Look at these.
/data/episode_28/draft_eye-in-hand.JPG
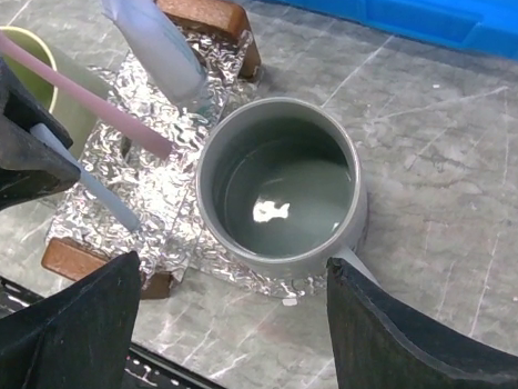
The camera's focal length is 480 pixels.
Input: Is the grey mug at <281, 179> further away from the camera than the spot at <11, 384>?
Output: Yes.
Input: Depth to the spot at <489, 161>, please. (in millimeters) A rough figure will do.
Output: ~328 mm.
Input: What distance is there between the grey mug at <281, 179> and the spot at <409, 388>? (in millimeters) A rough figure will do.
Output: ~277 mm.
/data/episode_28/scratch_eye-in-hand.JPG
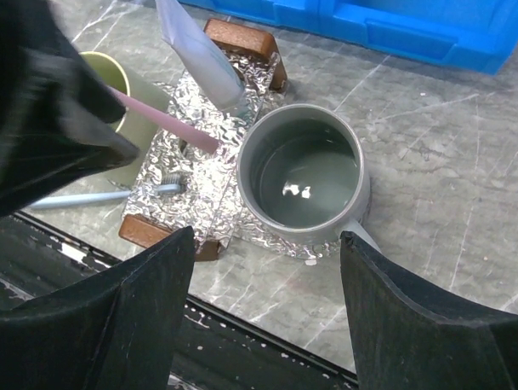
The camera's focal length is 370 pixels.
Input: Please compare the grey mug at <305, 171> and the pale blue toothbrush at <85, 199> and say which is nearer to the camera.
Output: The grey mug.
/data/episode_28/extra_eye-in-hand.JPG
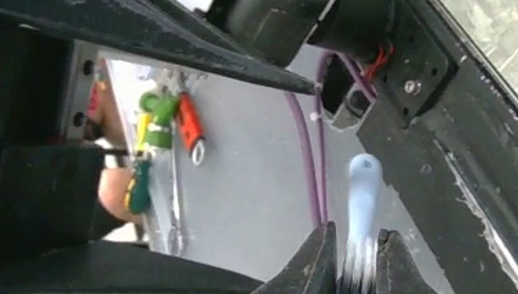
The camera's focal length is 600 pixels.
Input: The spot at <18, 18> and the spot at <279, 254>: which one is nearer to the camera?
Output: The spot at <18, 18>.
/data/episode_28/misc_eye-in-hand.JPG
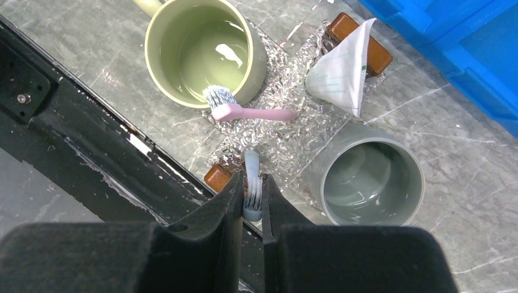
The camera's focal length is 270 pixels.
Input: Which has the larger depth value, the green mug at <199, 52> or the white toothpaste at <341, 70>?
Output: The green mug.
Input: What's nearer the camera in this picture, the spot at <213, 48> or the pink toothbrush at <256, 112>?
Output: The pink toothbrush at <256, 112>.
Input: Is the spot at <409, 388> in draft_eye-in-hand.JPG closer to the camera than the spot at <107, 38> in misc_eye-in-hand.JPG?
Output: Yes.
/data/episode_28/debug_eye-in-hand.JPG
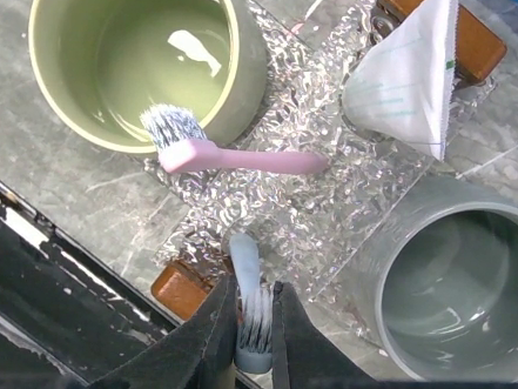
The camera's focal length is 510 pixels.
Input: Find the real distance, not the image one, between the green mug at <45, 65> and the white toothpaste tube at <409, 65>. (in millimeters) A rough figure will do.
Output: ~154 mm.
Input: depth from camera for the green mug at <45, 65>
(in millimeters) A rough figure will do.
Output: ~226 mm.
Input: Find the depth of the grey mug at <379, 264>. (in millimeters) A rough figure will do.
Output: ~229 mm.
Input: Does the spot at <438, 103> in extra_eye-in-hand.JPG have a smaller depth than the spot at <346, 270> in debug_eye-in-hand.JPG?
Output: No.
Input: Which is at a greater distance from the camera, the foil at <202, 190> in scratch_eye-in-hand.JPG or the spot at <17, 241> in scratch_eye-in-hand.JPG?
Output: The spot at <17, 241> in scratch_eye-in-hand.JPG.
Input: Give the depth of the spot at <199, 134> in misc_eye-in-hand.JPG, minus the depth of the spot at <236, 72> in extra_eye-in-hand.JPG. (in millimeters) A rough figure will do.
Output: 122 mm.
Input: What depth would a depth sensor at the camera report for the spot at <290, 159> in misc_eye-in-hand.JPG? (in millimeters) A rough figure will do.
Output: ~251 mm.
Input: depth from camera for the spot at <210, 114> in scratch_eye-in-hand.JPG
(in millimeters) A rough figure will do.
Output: ~300 mm.
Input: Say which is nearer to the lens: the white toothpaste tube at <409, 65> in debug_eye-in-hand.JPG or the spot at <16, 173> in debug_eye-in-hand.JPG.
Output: The white toothpaste tube at <409, 65> in debug_eye-in-hand.JPG.
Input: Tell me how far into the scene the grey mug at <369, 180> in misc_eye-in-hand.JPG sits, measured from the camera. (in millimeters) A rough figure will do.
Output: ~315 mm.
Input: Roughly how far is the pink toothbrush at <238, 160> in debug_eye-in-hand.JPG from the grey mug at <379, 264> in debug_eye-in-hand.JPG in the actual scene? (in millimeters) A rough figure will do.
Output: ~108 mm.
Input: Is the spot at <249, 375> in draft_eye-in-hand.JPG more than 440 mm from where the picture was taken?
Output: No.
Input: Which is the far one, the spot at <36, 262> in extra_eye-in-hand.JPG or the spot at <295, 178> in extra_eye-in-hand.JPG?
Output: The spot at <295, 178> in extra_eye-in-hand.JPG.
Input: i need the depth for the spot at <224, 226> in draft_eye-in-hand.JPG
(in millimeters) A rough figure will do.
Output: ~306 mm.
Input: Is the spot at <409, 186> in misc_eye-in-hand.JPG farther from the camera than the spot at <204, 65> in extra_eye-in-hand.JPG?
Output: Yes.
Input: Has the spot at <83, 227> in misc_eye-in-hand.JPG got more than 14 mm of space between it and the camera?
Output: Yes.
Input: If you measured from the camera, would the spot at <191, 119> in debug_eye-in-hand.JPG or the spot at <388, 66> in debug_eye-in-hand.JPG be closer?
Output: The spot at <191, 119> in debug_eye-in-hand.JPG.
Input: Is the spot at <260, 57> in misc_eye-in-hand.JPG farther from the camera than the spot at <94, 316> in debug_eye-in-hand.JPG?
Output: No.
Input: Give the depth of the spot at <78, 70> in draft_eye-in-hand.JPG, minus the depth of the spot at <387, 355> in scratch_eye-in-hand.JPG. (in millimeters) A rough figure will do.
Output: 233 mm.
